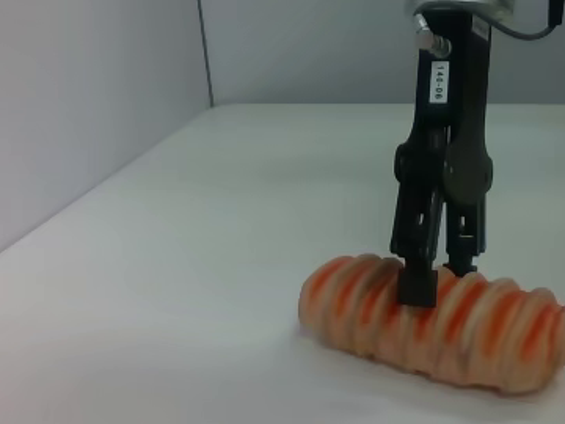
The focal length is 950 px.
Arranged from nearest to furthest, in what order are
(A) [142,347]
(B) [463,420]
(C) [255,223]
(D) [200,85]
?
(B) [463,420], (A) [142,347], (C) [255,223], (D) [200,85]

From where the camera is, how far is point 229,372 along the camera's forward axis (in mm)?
487

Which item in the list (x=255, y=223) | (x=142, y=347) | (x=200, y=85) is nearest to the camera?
(x=142, y=347)

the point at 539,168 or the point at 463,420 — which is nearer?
the point at 463,420

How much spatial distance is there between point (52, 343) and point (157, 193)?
0.216 meters

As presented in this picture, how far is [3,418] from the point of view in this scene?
1.556 ft

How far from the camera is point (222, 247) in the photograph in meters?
0.630

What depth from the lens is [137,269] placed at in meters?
0.614

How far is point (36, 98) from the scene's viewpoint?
69.3cm

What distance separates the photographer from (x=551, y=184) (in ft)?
2.180

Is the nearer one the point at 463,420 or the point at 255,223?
the point at 463,420

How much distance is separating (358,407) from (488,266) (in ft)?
0.505

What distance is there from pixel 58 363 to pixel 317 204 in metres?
0.231

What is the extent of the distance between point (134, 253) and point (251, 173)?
15.1cm

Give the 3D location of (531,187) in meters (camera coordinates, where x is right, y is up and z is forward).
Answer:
(0.174, 0.017, 0.663)

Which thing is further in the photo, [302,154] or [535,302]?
[302,154]

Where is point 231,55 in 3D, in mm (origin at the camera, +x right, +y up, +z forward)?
(-51, 155, 944)

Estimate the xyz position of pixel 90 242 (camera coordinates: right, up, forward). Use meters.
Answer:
(-0.131, -0.021, 0.660)

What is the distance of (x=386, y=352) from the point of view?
46.5 cm

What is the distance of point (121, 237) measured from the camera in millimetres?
663

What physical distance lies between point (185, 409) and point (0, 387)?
0.343 ft

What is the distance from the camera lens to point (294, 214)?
667 mm

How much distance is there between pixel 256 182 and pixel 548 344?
34.3 centimetres
